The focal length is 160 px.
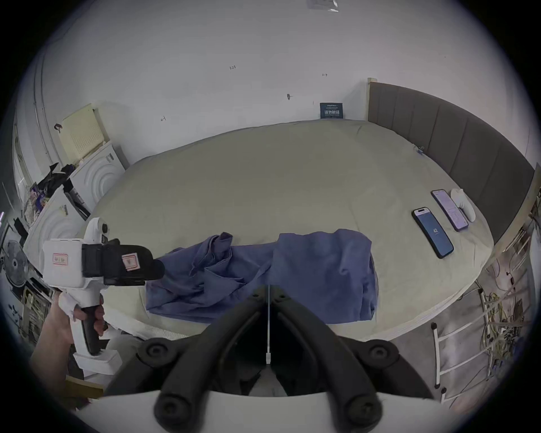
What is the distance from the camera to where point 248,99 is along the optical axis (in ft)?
2.979

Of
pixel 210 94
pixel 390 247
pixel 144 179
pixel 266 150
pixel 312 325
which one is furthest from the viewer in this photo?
pixel 210 94

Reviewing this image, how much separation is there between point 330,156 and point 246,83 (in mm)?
829

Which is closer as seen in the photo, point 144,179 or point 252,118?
point 144,179

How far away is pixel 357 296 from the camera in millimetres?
189

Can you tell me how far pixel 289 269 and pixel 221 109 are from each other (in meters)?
1.168

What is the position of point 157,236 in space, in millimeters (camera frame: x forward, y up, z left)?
(388, -58, 329)

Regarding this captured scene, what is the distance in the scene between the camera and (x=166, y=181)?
633 mm

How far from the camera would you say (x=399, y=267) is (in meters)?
0.241

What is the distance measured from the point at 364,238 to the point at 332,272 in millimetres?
78

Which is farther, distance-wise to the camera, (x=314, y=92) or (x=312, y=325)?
(x=314, y=92)

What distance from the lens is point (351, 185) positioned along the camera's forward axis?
0.411 metres

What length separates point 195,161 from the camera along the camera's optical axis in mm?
726

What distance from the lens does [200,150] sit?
0.843m

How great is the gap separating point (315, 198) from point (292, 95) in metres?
0.934

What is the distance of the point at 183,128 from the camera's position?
1015 millimetres

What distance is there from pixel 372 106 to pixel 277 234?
1.122 metres

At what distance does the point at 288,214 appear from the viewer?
1.238 feet

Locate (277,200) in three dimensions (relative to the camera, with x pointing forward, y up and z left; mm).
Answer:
(415, 43, -19)

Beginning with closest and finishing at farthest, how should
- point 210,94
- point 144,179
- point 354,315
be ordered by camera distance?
point 354,315 → point 144,179 → point 210,94

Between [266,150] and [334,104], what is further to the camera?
[334,104]

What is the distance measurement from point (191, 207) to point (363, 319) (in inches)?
19.78

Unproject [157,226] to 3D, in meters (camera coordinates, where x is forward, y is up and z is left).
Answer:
(0.421, -0.030, 0.355)
